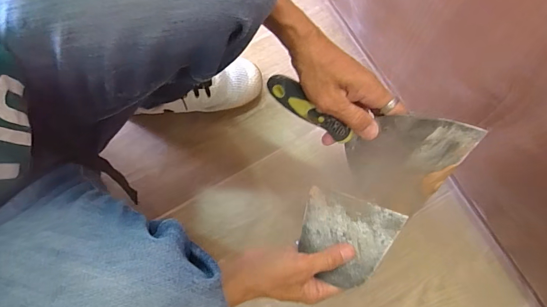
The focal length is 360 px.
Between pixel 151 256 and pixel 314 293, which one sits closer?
pixel 151 256

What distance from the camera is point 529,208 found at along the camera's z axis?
1.462 feet

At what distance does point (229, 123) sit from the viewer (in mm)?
628

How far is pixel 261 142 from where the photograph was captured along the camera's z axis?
0.616 metres

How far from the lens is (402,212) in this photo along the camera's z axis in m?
0.383

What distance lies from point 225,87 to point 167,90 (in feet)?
0.361

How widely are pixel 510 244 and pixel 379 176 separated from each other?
27.1 cm

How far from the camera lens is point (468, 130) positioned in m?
0.325

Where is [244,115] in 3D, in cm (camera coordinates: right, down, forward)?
(-5.1, -6.7, 62.9)

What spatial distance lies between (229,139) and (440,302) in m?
0.425

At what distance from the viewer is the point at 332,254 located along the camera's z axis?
39.0cm

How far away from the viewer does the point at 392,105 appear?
350mm

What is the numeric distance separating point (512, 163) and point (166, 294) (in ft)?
1.382

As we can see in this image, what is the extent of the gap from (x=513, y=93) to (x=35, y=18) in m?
0.425

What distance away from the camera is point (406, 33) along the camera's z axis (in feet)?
1.569

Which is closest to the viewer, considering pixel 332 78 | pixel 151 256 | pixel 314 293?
pixel 151 256

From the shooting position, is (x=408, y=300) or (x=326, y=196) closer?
(x=326, y=196)

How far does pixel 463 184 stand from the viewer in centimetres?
52.2

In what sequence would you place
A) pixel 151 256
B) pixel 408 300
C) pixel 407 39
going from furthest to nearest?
pixel 408 300, pixel 407 39, pixel 151 256

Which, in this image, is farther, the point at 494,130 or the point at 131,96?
the point at 494,130

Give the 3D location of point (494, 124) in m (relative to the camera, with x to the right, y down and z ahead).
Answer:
(0.251, -0.033, 0.409)

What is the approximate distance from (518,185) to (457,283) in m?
0.214

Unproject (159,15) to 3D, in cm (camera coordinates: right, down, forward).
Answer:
(-6.5, -7.9, 20.6)
